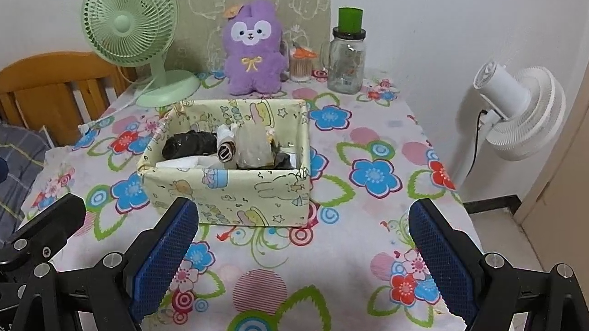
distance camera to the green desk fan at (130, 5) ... 0.42 m
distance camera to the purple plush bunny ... 0.59 m
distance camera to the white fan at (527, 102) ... 0.57 m
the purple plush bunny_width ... 0.13 m
